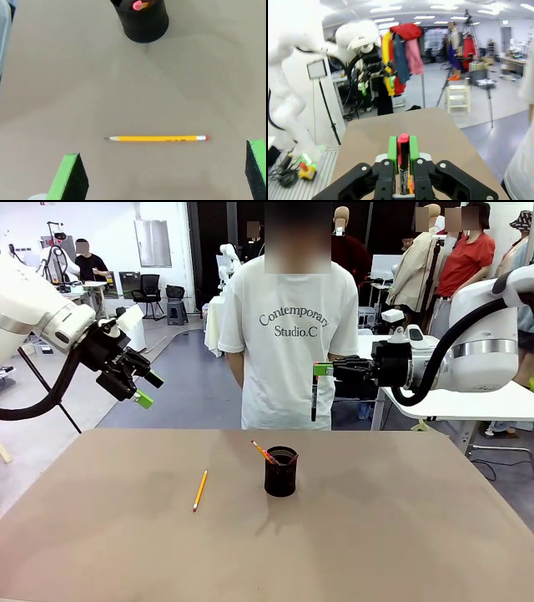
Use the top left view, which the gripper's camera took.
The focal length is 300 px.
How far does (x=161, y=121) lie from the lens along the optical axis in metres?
0.459

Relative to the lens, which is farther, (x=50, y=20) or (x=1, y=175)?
(x=50, y=20)

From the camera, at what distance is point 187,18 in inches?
19.71

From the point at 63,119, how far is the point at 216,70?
0.873 feet

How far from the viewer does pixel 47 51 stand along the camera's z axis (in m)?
0.542

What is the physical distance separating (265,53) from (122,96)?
0.248m

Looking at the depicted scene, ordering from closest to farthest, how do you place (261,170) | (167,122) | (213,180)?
1. (261,170)
2. (213,180)
3. (167,122)

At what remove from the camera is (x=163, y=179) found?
1.421 feet

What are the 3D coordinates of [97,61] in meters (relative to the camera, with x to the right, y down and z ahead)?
(-0.062, -0.065, 0.513)

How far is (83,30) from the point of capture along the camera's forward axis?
0.537 metres

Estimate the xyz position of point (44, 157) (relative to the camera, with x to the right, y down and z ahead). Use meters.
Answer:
(-0.150, 0.097, 0.483)

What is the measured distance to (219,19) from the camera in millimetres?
487

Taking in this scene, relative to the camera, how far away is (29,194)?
46.9cm

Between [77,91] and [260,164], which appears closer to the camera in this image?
[260,164]

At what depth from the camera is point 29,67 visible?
539 millimetres

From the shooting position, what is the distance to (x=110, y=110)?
482mm

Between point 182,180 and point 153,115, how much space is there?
0.362 feet

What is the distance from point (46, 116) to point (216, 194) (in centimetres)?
30.6

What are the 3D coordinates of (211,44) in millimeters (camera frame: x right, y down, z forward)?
(131, -91, 477)

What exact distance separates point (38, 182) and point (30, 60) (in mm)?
227

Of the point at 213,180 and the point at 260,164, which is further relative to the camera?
the point at 213,180

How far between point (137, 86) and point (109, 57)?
2.93 inches

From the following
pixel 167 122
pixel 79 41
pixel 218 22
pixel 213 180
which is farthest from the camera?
pixel 79 41
